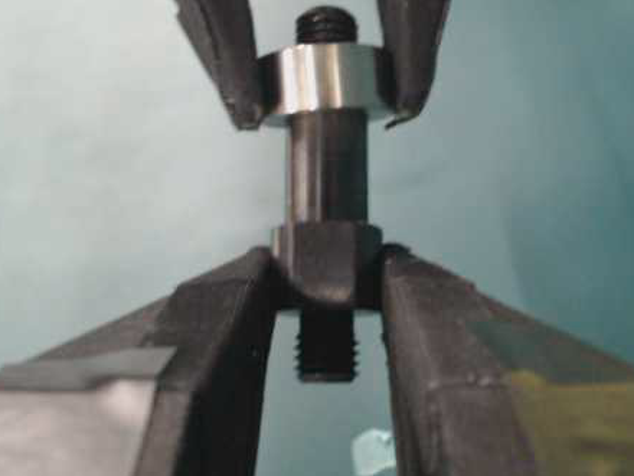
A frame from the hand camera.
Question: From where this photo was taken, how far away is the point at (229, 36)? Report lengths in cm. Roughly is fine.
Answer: 14cm.

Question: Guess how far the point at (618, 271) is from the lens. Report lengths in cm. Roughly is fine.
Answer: 28cm.

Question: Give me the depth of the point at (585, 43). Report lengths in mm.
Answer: 353mm.

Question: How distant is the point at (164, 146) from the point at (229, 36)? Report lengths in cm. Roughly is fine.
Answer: 22cm.

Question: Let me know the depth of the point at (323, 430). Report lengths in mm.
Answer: 265mm.

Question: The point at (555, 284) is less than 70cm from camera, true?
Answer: Yes.

